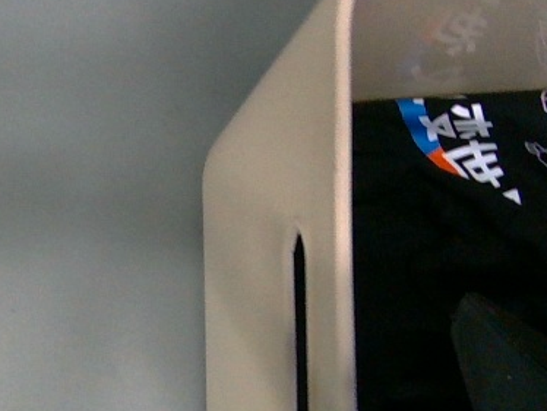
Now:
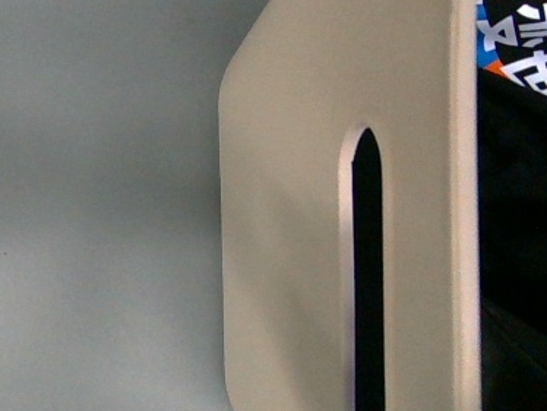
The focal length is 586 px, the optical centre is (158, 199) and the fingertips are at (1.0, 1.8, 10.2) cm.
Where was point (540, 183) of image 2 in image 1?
[474, 252]
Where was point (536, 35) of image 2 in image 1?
[469, 130]
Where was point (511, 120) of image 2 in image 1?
[448, 202]
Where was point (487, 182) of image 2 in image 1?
[431, 253]
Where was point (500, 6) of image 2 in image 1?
[437, 105]
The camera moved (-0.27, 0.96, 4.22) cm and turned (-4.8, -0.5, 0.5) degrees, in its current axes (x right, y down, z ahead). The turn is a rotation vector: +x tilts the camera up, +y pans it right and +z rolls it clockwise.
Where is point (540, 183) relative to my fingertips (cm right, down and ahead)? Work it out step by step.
In image 1: (474, 252)
Lens distortion: small
With the camera's turn undone = (474, 252) rotated by (4.8, 0.5, -0.5) degrees = (480, 200)
Parallax in x = 480 - 540 = -60 px
Pixels from centre = 480 - 158 = 322 px
Depth = (focal length * move right - pixels from centre * move ahead) / parallax = (586 * (-0.27) - 322 * 4.22) / (-60) = (-158.22 - 1358.84) / (-60) = -1517.06 / (-60) = 25.3 cm
Right of the camera ≈ 16.7 cm
Down from the camera ≈ -0.7 cm
From the fingertips = (right, down, depth) - fingertips = (16.7, -0.7, 25.3) - (1.0, 1.8, 10.2) = (15.7, -2.5, 15.1) cm
Is that point where the fingertips would close? no
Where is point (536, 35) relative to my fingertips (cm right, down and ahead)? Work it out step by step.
In image 1: (469, 130)
Lens distortion: small
With the camera's turn undone = (469, 130) rotated by (4.8, 0.5, -0.5) degrees = (479, 76)
Parallax in x = 479 - 536 = -57 px
Pixels from centre = 479 - 158 = 321 px
Depth = (focal length * move right - pixels from centre * move ahead) / parallax = (586 * (-0.27) - 321 * 4.22) / (-57) = (-158.22 - 1354.62) / (-57) = -1512.84 / (-57) = 26.5 cm
Right of the camera ≈ 17.3 cm
Down from the camera ≈ -7.5 cm
From the fingertips = (right, down, depth) - fingertips = (17.3, -7.5, 26.5) - (1.0, 1.8, 10.2) = (16.3, -9.3, 16.3) cm
Is that point where the fingertips would close? no
